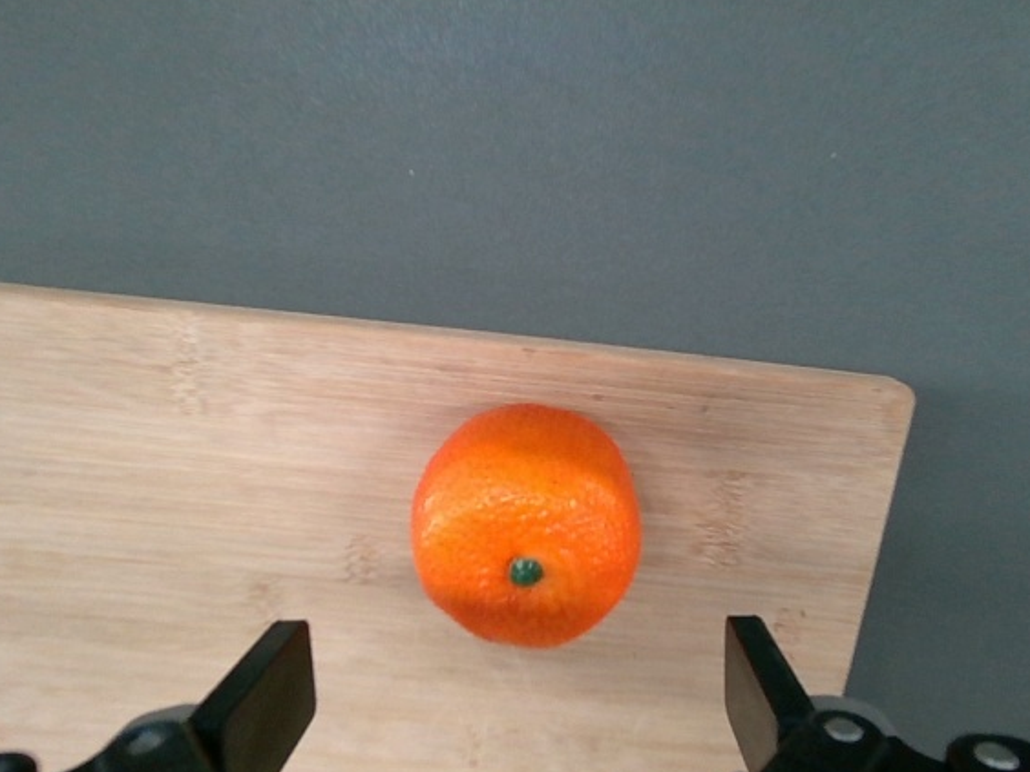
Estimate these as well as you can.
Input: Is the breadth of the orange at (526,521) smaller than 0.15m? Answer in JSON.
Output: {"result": true}
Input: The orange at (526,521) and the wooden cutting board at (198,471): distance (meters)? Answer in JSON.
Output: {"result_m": 0.127}
